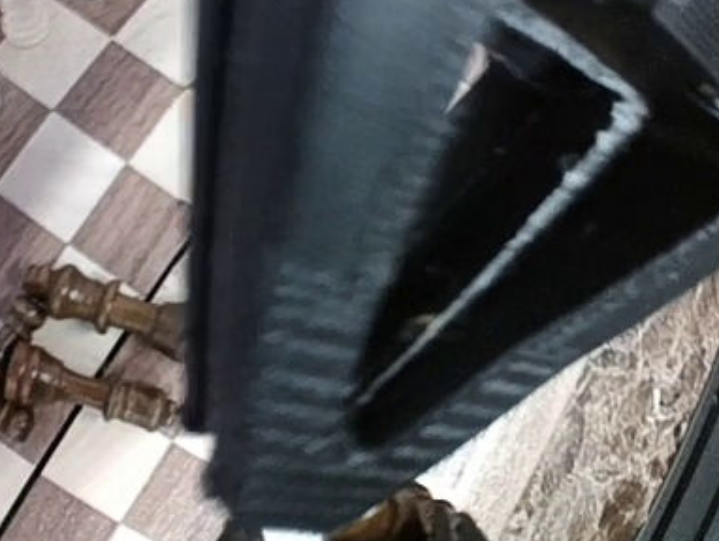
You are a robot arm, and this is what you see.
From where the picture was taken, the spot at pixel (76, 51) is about 7 inches away.
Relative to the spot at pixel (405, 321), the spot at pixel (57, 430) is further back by 4 inches.
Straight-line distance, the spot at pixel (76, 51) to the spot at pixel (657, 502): 12 inches.
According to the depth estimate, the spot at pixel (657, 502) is 11 inches from the camera.
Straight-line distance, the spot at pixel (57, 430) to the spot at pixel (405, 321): 6 inches.
